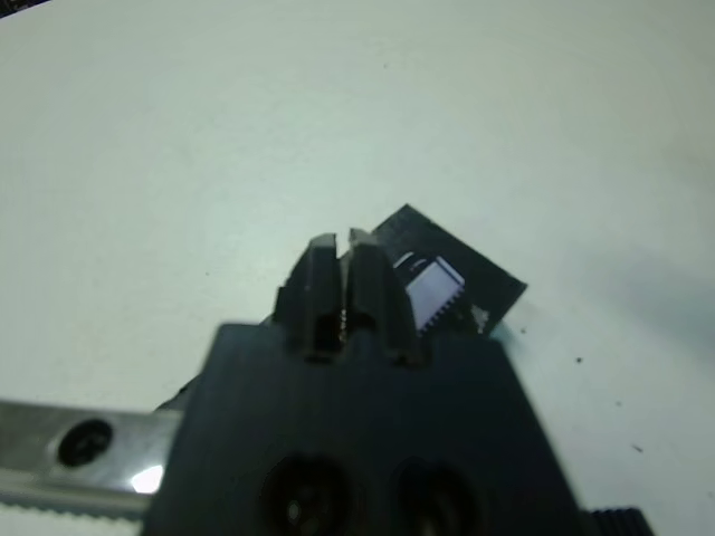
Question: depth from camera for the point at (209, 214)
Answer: The camera is 0.17 m from the point at (209, 214).

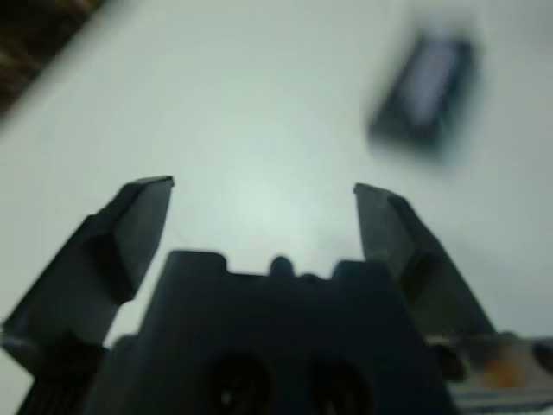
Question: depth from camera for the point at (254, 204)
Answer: The camera is 0.23 m from the point at (254, 204).

